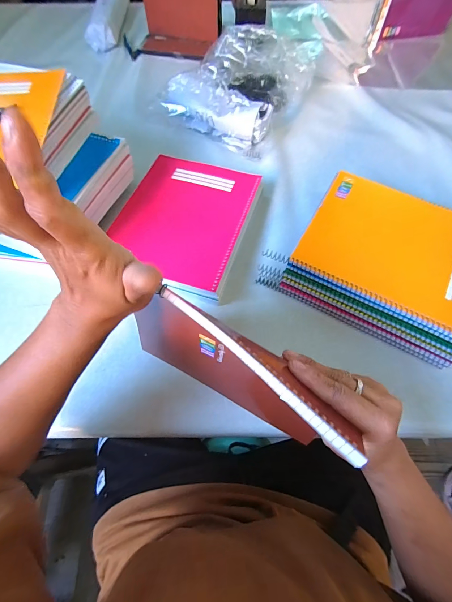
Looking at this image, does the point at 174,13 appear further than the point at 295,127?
Yes

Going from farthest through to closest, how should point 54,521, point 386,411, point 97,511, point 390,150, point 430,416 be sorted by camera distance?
point 54,521, point 390,150, point 97,511, point 430,416, point 386,411

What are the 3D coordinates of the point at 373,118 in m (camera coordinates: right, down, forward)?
(0.333, -0.412, 0.645)

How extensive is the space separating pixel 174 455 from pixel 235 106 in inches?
26.21

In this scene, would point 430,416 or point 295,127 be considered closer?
point 430,416

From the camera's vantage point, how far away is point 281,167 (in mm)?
568

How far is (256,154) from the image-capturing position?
58.1 cm

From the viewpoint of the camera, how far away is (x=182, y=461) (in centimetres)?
49.3

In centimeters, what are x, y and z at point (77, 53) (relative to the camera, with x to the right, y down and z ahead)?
(-39.7, -66.5, 76.8)

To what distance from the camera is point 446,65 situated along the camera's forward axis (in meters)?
0.823

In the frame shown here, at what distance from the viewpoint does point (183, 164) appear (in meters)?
0.531

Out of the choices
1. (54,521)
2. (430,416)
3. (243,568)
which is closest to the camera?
(243,568)

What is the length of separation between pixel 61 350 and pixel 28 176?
0.460ft

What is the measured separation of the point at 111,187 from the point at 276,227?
274mm

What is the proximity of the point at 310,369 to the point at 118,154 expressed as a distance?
418 mm

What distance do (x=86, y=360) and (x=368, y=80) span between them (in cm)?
106.2

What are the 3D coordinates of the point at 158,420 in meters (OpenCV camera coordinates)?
(-0.087, 0.154, 0.368)

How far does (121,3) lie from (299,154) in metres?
0.747

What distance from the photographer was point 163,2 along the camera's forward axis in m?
0.728

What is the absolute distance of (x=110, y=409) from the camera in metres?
0.373

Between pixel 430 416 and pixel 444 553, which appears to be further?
pixel 430 416

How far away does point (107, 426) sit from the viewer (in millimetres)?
369

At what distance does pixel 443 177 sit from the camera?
0.561 m
